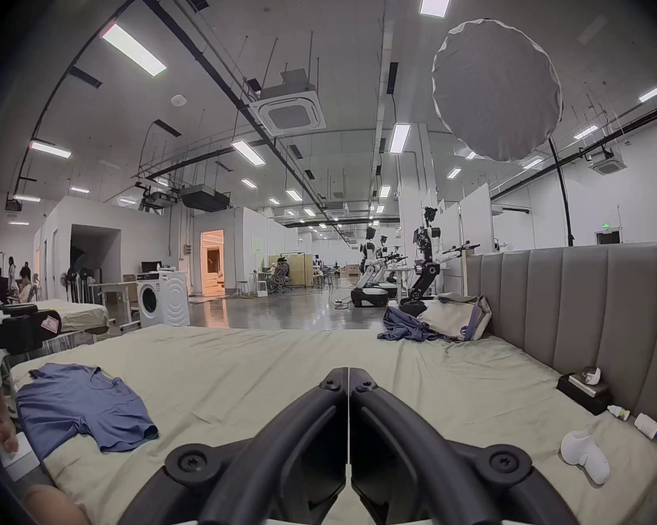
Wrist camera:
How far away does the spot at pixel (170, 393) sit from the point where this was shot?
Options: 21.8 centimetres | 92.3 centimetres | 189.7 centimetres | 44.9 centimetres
44.9 centimetres
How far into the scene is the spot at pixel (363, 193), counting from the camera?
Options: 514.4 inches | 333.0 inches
333.0 inches
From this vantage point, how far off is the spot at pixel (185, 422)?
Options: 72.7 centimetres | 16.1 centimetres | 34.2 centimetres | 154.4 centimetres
34.2 centimetres
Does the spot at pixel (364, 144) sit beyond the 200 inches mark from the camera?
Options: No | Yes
Yes
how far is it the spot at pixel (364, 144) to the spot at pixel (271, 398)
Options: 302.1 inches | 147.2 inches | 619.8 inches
302.1 inches
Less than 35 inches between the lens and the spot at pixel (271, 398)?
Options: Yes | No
Yes
